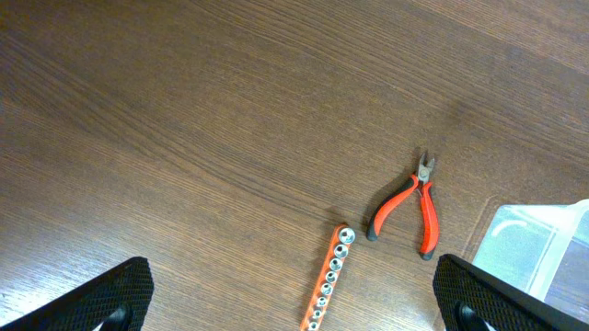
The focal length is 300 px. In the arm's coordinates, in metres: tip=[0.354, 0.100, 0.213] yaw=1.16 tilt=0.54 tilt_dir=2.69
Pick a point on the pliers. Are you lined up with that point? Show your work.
Pliers: pixel (418, 179)
Spot straight below the gripper: (289, 215)
Gap right in the picture ≈ 0.136 m
Gap up in the picture ≈ 0.040 m
Picture right, in the arm's axes = (cos(yaw), sin(yaw)) = (cos(1.16), sin(1.16)) = (0.399, 0.917)
Picture up, in the arm's axes = (-sin(yaw), cos(yaw)) = (-0.917, 0.399)
Move = gap right × picture right + gap up × picture up = 0.136 × (0.399, 0.917) + 0.040 × (-0.917, 0.399) = (0.018, 0.141) m
Target = tip + move = (0.354, 0.100) + (0.018, 0.141) = (0.372, 0.241) m
Distance to move = √(0.018² + 0.141²) = 0.142 m
Lined up (within 0.02 m)? 0.142 ≥ 0.02, so no
